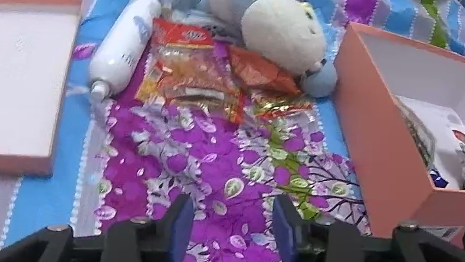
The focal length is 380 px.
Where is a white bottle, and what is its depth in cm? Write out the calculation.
Pixel: (125, 45)
Endpoints: (103, 39), (141, 57)
Size in pixels = sqrt((141 - 103)^2 + (57 - 39)^2) = 42 px
Real size: about 5.7 cm
Depth = focal length * real size / size in pixels = 380 * 5.7 / 42 = 51.6 cm
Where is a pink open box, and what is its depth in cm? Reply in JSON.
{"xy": [381, 122], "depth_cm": 43.9}
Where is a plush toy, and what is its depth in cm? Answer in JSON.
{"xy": [269, 20], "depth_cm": 52.0}
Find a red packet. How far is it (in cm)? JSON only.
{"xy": [259, 68], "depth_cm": 54.3}
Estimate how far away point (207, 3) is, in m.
0.63
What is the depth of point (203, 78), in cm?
52.4
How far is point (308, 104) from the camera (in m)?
0.55
